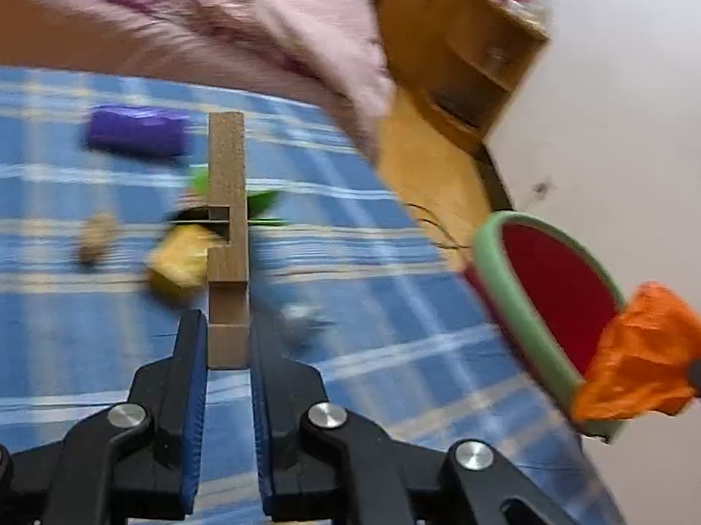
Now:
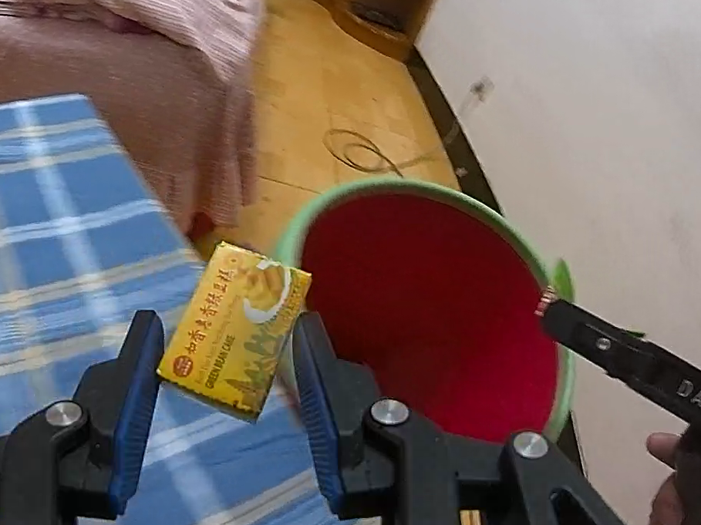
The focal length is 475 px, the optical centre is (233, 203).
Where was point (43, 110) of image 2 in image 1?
[294, 108]
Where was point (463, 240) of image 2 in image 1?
[570, 272]
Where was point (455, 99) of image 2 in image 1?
[517, 195]
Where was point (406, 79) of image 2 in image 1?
[471, 171]
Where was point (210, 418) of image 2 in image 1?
[462, 333]
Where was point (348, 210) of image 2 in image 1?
[509, 231]
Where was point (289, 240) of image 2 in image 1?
[493, 234]
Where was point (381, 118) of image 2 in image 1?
[447, 201]
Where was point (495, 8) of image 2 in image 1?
[566, 116]
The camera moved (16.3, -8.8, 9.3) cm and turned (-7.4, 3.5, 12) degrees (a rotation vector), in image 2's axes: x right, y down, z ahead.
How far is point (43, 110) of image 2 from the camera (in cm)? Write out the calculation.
Same point in image 1: (294, 108)
Lens distortion: too large to triangulate
Depth ≈ 37.2 cm
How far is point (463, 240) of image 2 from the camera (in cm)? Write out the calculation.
Same point in image 1: (570, 272)
Lens distortion: too large to triangulate
Depth ≈ 36.5 cm
